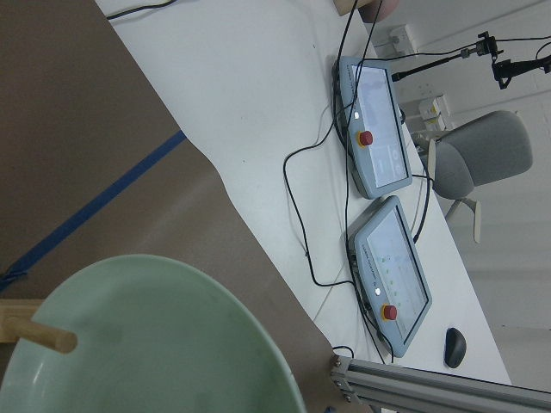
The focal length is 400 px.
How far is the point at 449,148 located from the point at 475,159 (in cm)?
13.7

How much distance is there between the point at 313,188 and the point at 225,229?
314 mm

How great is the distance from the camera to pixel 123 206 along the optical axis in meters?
0.359

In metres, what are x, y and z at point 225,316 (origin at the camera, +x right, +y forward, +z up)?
(-0.024, 0.189, -0.051)

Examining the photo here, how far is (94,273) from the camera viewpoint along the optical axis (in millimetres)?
205

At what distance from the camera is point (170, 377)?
0.199m

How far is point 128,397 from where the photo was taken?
20.6 cm

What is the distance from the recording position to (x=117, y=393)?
20.9 cm

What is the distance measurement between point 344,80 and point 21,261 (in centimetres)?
64.6

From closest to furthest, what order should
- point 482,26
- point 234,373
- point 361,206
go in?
1. point 234,373
2. point 361,206
3. point 482,26

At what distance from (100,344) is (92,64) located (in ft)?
0.829

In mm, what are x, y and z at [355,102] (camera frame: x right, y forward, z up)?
(157, 793, 210)

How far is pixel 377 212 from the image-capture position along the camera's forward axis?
82.5 centimetres

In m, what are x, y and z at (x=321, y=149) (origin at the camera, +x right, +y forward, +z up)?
(0.086, 0.753, 0.112)

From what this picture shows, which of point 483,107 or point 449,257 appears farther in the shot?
point 483,107

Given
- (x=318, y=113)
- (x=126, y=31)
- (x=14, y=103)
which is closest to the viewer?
(x=14, y=103)

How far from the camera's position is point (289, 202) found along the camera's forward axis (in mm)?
671

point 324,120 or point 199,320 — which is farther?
point 324,120

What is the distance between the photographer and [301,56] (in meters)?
0.733

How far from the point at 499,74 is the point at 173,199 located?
911 mm

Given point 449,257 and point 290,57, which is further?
point 449,257

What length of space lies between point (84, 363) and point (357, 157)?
0.657 metres

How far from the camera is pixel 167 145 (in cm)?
39.8
